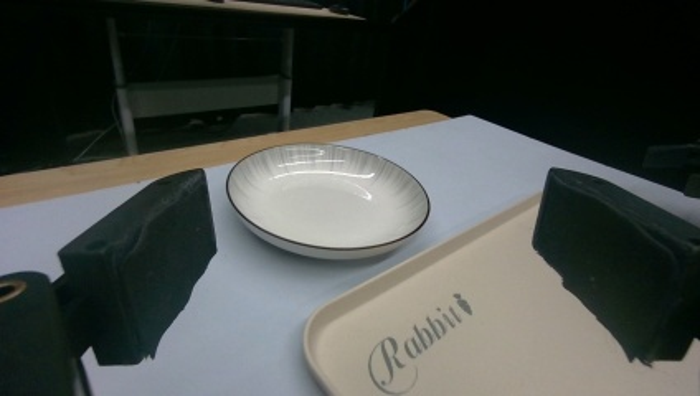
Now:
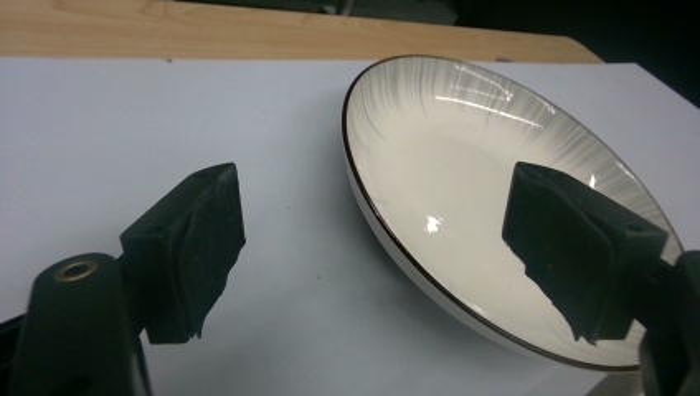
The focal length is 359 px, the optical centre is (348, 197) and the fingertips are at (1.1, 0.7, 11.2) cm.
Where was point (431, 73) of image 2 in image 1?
[288, 153]
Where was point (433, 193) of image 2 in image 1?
[295, 212]
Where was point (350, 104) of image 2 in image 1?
[232, 176]
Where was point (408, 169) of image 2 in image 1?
[280, 204]
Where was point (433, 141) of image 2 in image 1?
[299, 188]
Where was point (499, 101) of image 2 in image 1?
[335, 157]
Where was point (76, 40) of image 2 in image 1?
[83, 186]
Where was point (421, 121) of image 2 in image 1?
[287, 178]
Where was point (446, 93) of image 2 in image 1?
[301, 160]
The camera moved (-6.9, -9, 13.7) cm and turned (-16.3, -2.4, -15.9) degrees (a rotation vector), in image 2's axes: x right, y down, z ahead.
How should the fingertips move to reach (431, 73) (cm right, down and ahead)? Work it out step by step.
In image 1: (288, 153)
Lens distortion: small
Corrected for the turn = (288, 153) rotated by (16.3, 2.4, 15.9) degrees = (329, 30)
Parallax in x = 329 - 431 = -102 px
Pixels from centre = 329 - 348 = -19 px
Depth = (focal length * move right - pixels from centre * move ahead) / parallax = (359 * (-6.9) - (-19) * 13.7) / (-102) = (-2477.1 - (-260.3)) / (-102) = -2216.8 / (-102) = 21.7 cm
Right of the camera = (x - centre x) * depth / focal length = (431 - 348) * 21.7 / 359 = 5.0 cm
Down from the camera = (y - centre y) * depth / focal length = (73 - 197) * 21.7 / 359 = -7.5 cm
Offset = (right, down, depth) - fingertips = (5.0, -7.5, 21.7) - (1.1, 0.7, 11.2) = (3.9, -8.2, 10.5) cm
Would closing now pinch that exact spot? no
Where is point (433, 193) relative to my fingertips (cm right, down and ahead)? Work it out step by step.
In image 1: (295, 212)
Lens distortion: small
Corrected for the turn = (295, 212) rotated by (16.3, 2.4, 15.9) degrees = (321, 96)
Parallax in x = 321 - 433 = -112 px
Pixels from centre = 321 - 348 = -27 px
Depth = (focal length * move right - pixels from centre * move ahead) / parallax = (359 * (-6.9) - (-27) * 13.7) / (-112) = (-2477.1 - (-369.9)) / (-112) = -2107.2 / (-112) = 18.8 cm
Right of the camera = (x - centre x) * depth / focal length = (433 - 348) * 18.8 / 359 = 4.5 cm
Down from the camera = (y - centre y) * depth / focal length = (193 - 197) * 18.8 / 359 = -0.2 cm
Offset = (right, down, depth) - fingertips = (4.5, -0.2, 18.8) - (1.1, 0.7, 11.2) = (3.4, -0.9, 7.6) cm
Would closing now pinch that exact spot? no
